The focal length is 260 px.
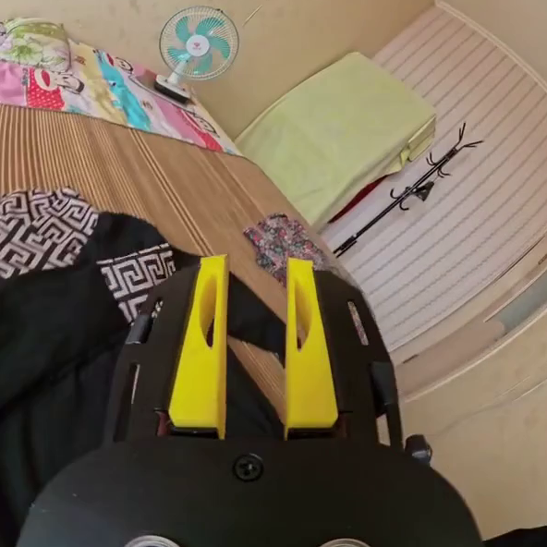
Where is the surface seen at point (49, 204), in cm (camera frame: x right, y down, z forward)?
(-36.7, -11.0, 32.0)

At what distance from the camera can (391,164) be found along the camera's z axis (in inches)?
72.32

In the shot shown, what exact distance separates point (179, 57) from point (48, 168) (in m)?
1.043

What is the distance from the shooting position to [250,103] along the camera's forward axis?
5.758 feet

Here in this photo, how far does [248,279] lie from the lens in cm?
60.8

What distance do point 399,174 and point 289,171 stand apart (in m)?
0.918

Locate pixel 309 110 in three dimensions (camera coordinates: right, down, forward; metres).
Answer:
(0.298, -1.269, 1.788)

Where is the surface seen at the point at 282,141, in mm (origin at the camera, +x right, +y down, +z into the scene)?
(77, -1037, 1899)

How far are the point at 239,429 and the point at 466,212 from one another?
229.6 centimetres

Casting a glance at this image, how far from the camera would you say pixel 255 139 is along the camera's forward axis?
1980mm

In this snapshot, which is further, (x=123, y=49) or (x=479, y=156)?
(x=479, y=156)

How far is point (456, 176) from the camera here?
1739 mm

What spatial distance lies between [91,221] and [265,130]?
75.52 inches

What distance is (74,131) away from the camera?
45.1 centimetres

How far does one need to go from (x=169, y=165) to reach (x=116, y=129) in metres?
0.194

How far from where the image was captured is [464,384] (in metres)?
1.129

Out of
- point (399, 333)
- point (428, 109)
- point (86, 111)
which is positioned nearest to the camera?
point (86, 111)

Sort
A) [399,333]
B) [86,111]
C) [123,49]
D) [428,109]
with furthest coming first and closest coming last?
[399,333] > [428,109] > [123,49] > [86,111]

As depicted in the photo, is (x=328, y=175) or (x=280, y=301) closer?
(x=280, y=301)

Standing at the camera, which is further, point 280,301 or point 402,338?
point 402,338

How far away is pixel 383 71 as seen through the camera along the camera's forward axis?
1.578 m

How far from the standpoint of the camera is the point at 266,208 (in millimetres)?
932

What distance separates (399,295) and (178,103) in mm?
2210
